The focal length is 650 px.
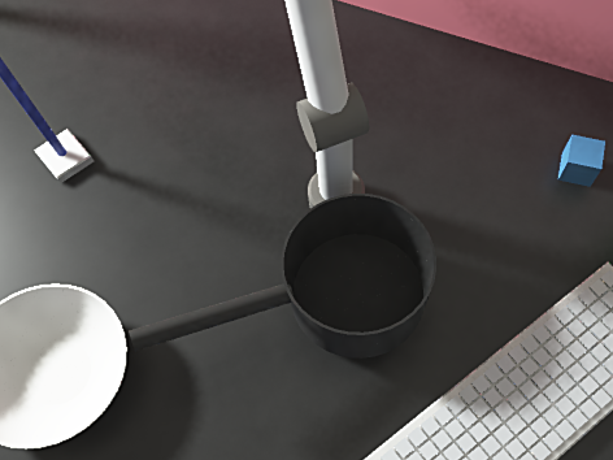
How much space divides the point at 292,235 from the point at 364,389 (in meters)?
0.20

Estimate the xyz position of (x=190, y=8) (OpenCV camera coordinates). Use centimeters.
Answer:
(-17.2, -32.7, 102.5)

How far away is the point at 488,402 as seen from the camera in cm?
70.6

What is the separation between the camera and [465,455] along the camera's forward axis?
684 millimetres

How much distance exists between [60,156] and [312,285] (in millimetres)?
382

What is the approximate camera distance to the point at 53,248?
0.85m

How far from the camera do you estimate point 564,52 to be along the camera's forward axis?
1112 millimetres

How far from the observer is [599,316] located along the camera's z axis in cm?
74.3

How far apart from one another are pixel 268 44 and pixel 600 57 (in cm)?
55.1

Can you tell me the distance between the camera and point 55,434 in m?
0.72

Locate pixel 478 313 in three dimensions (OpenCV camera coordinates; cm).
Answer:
(20.8, 10.1, 77.3)

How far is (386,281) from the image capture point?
796 mm

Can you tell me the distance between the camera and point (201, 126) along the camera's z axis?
0.93 metres
